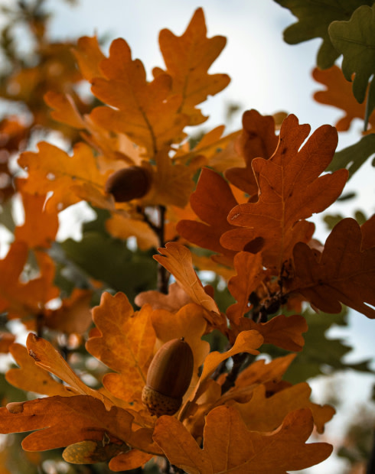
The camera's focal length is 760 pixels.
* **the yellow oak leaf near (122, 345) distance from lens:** 0.324 metres.
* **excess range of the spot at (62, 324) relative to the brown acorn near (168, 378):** 0.183 metres.
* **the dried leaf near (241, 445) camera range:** 0.276 metres.
